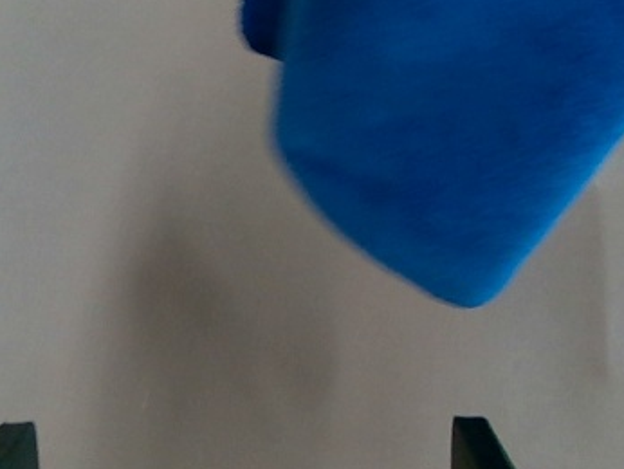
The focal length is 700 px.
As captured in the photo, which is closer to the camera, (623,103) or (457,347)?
(623,103)

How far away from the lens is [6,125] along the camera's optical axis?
37.4cm

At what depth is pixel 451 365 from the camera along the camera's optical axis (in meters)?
0.50

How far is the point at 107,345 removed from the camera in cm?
37.2

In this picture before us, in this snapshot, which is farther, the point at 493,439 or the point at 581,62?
the point at 581,62

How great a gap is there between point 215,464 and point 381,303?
15.6 cm

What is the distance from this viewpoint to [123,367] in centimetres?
37.3

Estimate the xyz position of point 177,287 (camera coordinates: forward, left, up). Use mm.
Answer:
(402, 77, -30)

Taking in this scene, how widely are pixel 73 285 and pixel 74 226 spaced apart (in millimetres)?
33

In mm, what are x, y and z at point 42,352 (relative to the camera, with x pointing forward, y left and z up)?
(353, 136, -59)

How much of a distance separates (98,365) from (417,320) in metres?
0.22

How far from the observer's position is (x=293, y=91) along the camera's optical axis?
0.24 meters

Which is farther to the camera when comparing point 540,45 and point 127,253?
point 127,253

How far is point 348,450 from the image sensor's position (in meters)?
0.43

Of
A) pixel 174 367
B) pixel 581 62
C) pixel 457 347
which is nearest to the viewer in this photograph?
pixel 581 62

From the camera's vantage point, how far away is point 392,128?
23.4cm

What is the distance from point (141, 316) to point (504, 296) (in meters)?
0.29

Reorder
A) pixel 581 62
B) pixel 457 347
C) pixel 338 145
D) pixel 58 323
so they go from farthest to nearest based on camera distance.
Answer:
pixel 457 347
pixel 58 323
pixel 338 145
pixel 581 62

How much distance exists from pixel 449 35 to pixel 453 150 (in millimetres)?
41

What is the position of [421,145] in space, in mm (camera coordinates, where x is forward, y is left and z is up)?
(234, -36, 30)

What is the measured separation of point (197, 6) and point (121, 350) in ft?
0.78

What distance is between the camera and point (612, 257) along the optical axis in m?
0.64

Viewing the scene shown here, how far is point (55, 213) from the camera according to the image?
14.78 inches
